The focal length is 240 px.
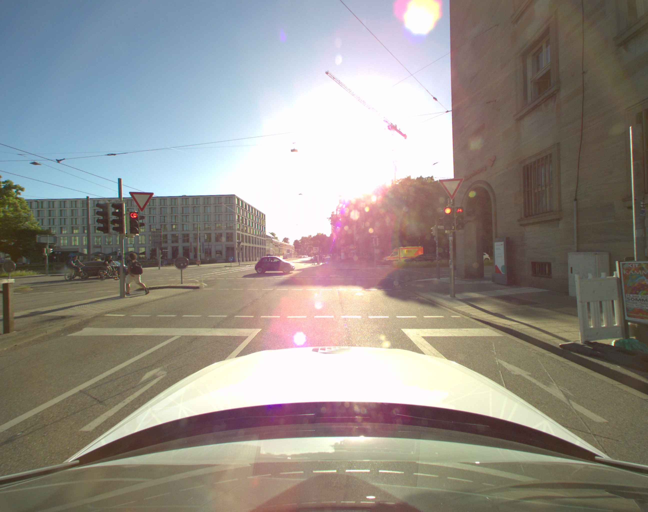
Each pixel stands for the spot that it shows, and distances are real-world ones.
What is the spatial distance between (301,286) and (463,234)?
946 cm

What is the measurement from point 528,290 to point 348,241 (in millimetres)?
37669

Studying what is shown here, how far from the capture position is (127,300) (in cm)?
862

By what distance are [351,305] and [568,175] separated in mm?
7850

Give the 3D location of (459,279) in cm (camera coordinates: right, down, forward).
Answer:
(699, 132, 1295)

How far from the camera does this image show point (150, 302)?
26.7ft

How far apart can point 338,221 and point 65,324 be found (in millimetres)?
46216

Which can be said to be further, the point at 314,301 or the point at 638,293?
the point at 314,301

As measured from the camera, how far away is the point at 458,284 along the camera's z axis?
1111cm

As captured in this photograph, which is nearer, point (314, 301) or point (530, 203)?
point (314, 301)

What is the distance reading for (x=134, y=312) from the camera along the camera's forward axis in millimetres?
6764

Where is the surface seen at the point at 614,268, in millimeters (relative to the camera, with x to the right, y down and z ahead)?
(4302, 203, 3646)

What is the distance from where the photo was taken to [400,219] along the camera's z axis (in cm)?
4129

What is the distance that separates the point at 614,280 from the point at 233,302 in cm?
901

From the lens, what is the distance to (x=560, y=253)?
7.87 m

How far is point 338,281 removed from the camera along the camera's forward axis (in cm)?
1451

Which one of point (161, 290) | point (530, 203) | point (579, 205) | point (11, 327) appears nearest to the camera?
point (11, 327)

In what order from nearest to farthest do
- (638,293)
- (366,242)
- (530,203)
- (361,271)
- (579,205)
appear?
(638,293), (579,205), (530,203), (361,271), (366,242)

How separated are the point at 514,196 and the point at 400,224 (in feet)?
108

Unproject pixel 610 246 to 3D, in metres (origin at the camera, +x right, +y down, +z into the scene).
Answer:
(7.51, -0.22, 6.46)

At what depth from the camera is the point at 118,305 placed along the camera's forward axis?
7.58 m

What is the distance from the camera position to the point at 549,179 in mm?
8154

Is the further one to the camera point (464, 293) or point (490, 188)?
point (490, 188)
